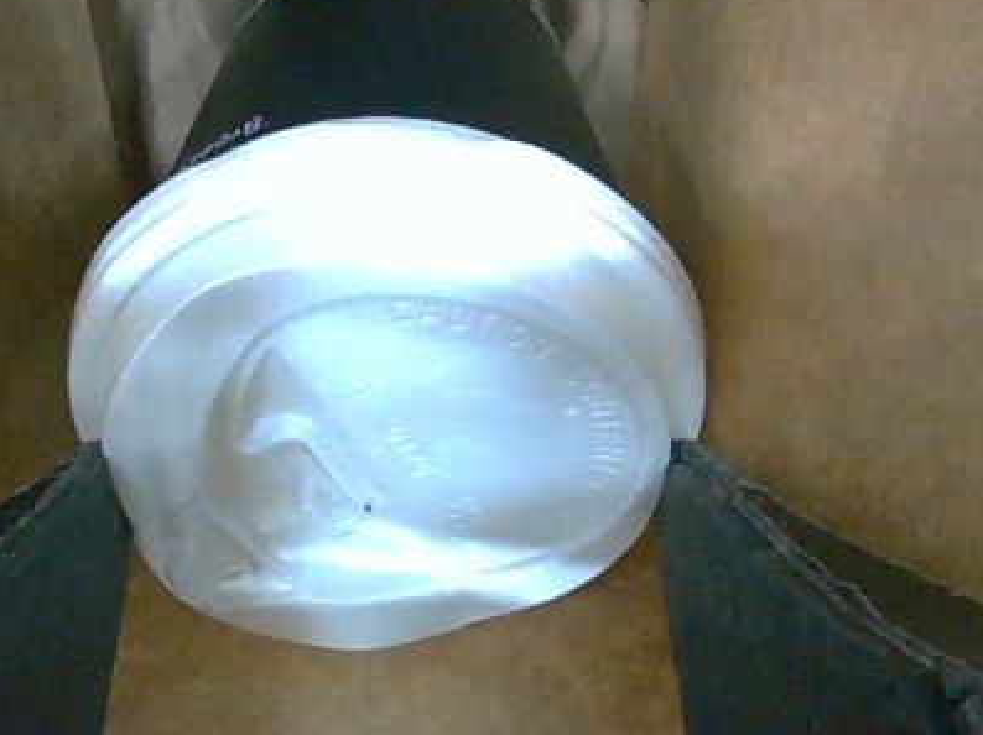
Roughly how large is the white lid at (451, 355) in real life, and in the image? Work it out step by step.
True size: about 7.7 cm
Edges: (106, 457), (688, 286)
Size in the image = sqrt((688 - 106)^2 + (457 - 286)^2) = 607 px
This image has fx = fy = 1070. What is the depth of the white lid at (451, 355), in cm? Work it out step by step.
Distance = focal length * true size / size in the image = 1070 * 7.7 / 607 = 13.6 cm
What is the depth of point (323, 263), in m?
0.124
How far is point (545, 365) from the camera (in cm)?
13.1
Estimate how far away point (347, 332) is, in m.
0.129
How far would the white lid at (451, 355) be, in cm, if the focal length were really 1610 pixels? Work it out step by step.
Distance = focal length * true size / size in the image = 1610 * 7.7 / 607 = 20.4 cm
